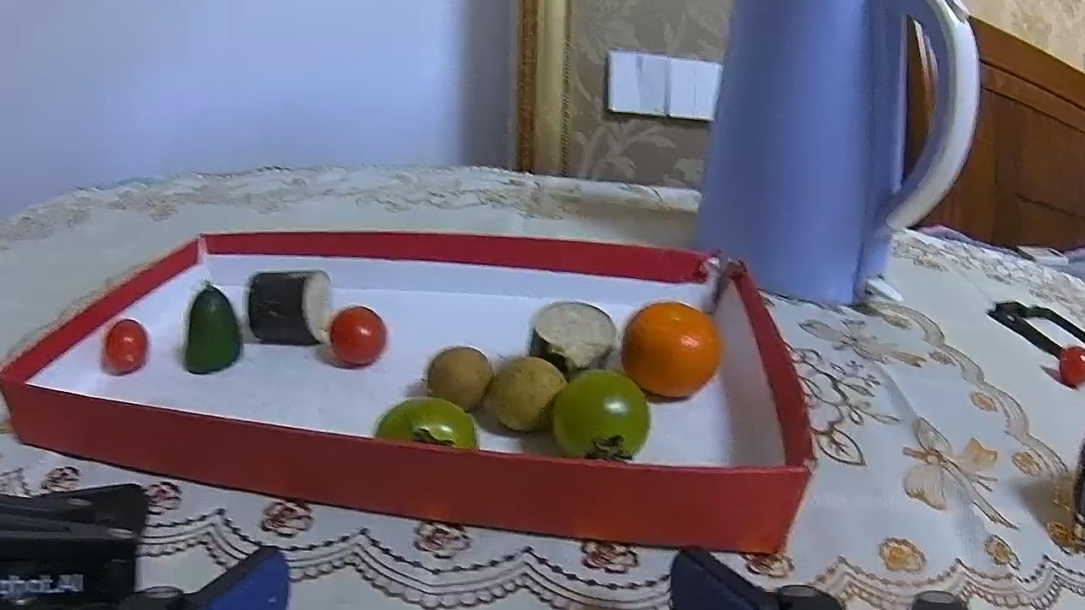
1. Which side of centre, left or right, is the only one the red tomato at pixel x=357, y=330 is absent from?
right
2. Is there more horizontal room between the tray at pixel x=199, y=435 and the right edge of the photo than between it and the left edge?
yes
